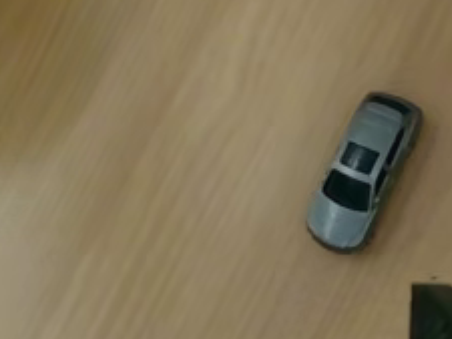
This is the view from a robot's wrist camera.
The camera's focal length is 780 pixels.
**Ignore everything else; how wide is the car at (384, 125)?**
Something like 25mm.

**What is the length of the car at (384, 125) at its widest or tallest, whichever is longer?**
Roughly 66mm.

